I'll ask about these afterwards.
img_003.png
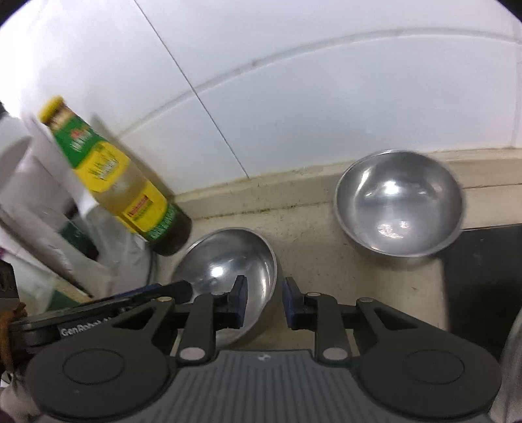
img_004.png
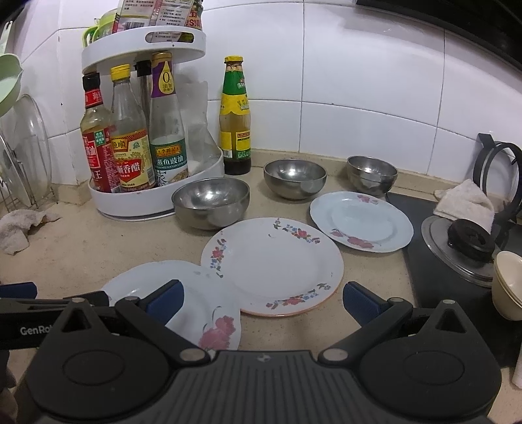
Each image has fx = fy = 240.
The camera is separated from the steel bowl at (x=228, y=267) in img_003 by 213 mm.
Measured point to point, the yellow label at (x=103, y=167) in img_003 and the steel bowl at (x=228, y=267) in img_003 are 179 mm apart.
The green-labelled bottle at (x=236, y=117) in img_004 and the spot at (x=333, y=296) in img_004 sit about 389 mm from each other.
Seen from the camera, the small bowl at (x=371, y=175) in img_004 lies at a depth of 420 mm.
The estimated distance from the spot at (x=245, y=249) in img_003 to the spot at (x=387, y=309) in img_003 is 139 mm.
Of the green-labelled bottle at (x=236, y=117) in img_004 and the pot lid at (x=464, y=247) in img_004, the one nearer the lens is the pot lid.
